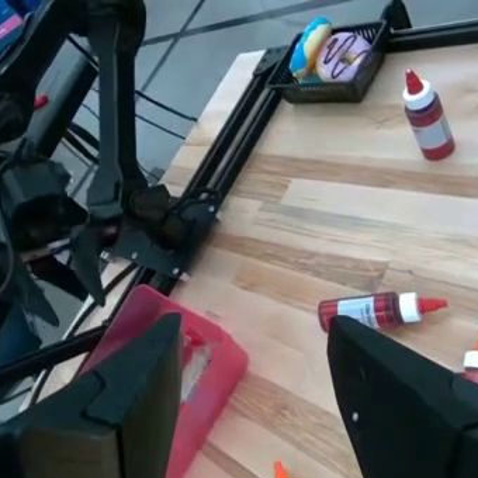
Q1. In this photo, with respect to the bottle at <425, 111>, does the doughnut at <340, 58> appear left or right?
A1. Left

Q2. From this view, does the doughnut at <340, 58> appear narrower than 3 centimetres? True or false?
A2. False

